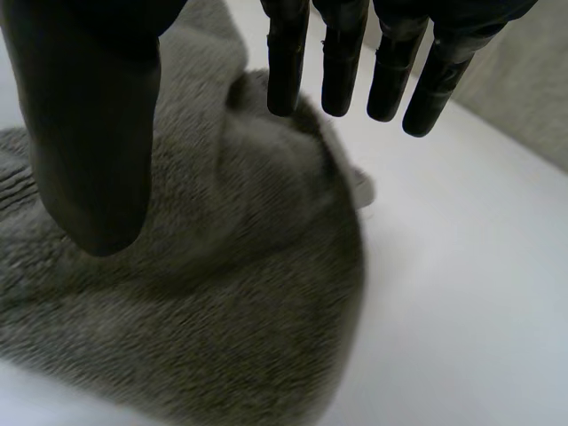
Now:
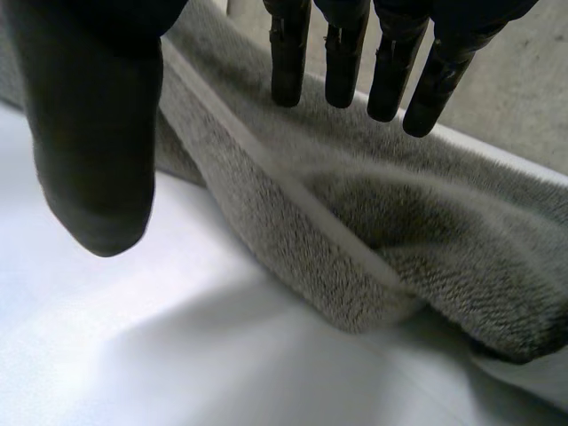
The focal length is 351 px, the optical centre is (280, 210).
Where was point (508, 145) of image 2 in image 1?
[529, 142]
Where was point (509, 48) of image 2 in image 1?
[553, 47]
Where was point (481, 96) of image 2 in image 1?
[514, 91]
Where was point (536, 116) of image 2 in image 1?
[562, 119]
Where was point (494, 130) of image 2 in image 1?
[519, 126]
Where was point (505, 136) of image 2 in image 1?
[528, 133]
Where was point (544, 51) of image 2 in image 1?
out of view
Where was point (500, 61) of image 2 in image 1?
[541, 59]
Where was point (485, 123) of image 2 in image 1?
[511, 118]
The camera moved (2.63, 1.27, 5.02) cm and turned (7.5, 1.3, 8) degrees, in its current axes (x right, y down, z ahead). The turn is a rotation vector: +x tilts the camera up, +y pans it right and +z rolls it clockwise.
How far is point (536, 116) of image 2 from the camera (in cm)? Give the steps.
Match in image 1: (562, 119)
Lens distortion: small
With the camera's turn undone = (562, 119) rotated by (-7.5, -1.3, -8) degrees = (529, 132)
Shift in y = 132 − 116 = 16 px
Pixels from centre = 132 − 210 = -78 px
Depth = (focal length × move down − pixels from centre × move ahead) / shift = (351 × 1.27 − (-78) × 5.02) / 16 = (445.77 − (-391.56)) / 16 = 837.33 / 16 = 52.3 cm
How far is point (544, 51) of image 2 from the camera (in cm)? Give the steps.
Match in image 1: out of view, so can't triangulate
Depth ≈ 50.4 cm
